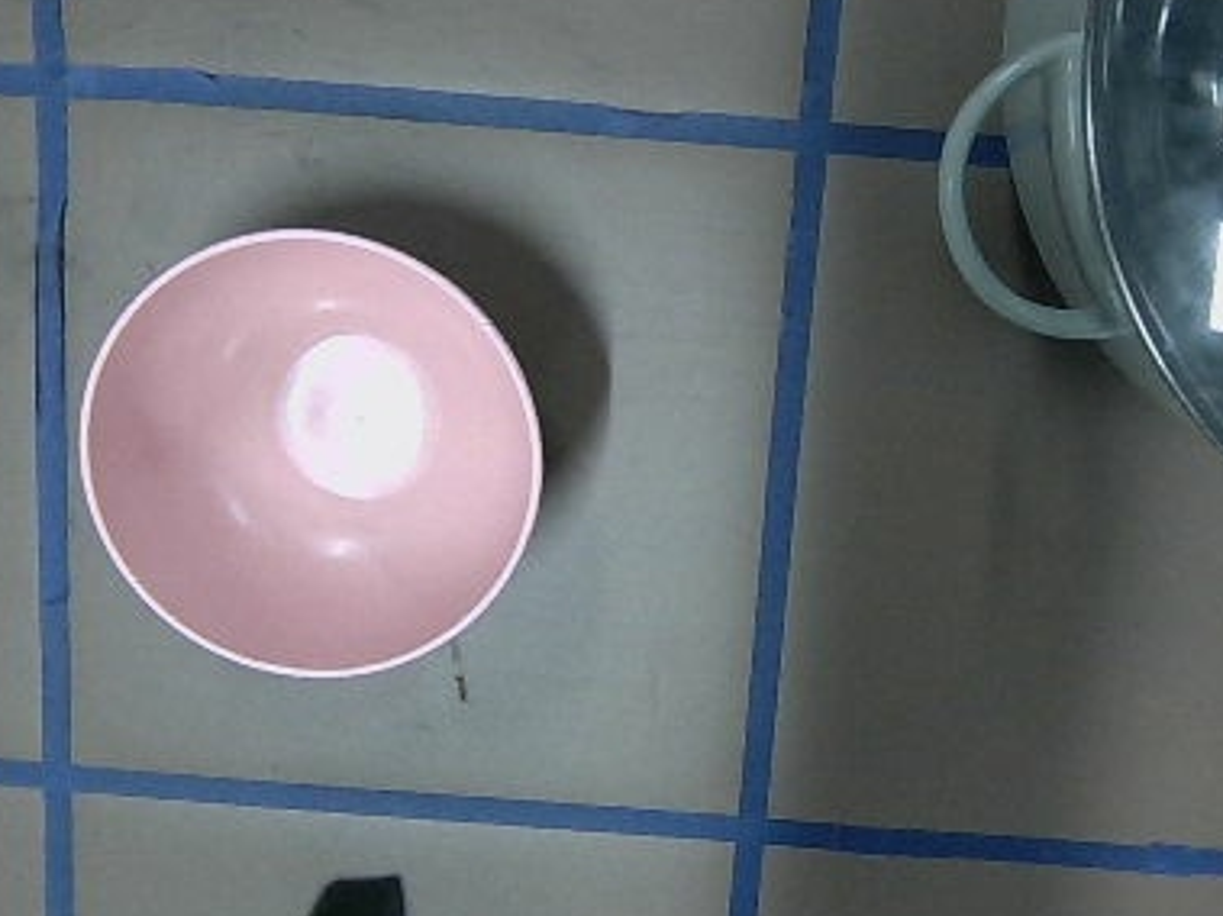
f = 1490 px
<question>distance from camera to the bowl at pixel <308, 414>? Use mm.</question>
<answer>I'd say 480 mm.</answer>
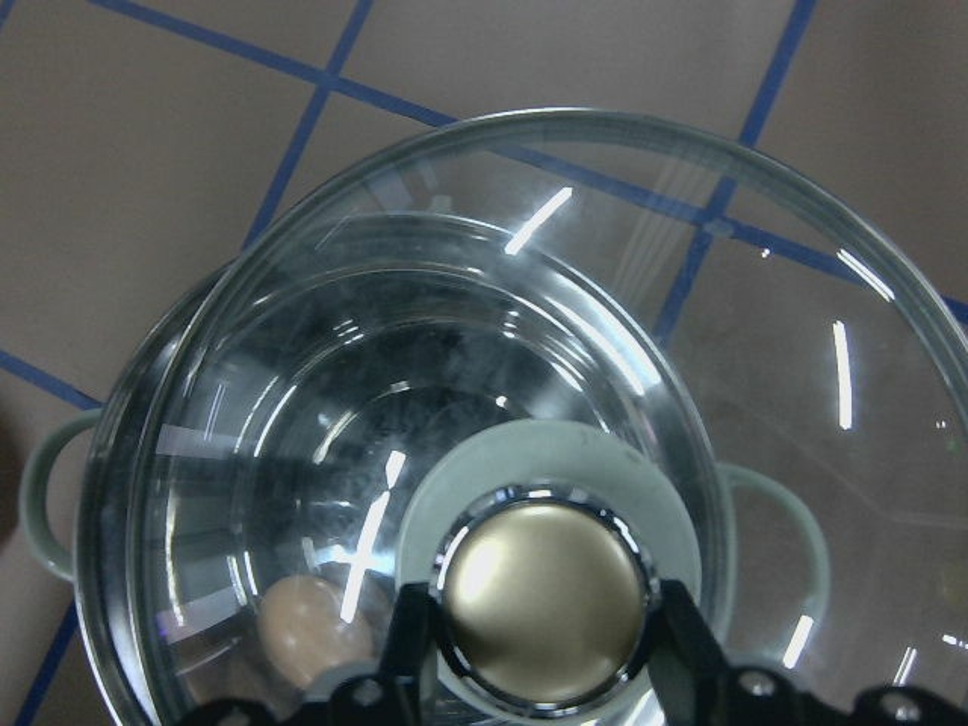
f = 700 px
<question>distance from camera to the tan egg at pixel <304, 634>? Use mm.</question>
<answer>I'd say 230 mm.</answer>
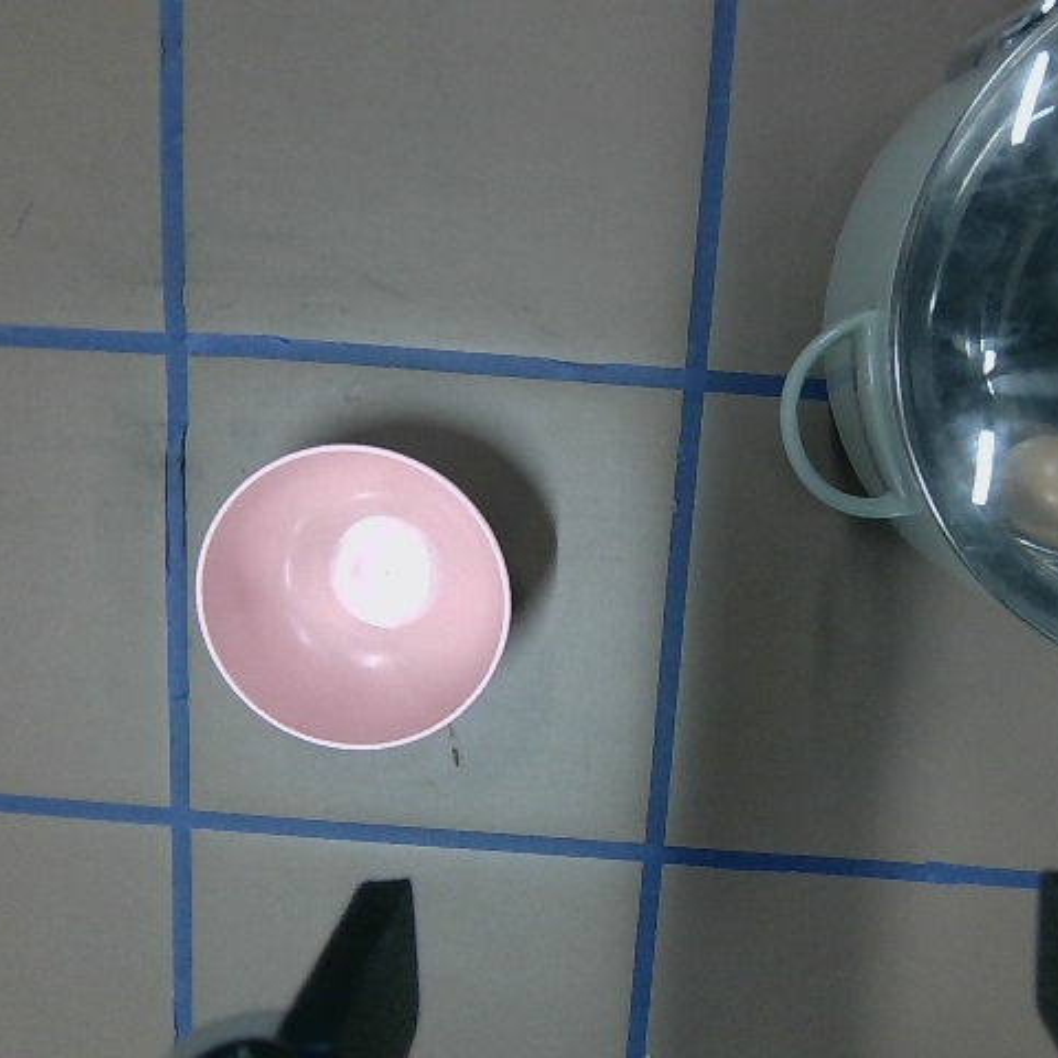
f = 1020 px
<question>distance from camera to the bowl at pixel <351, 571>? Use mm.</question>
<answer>I'd say 481 mm.</answer>
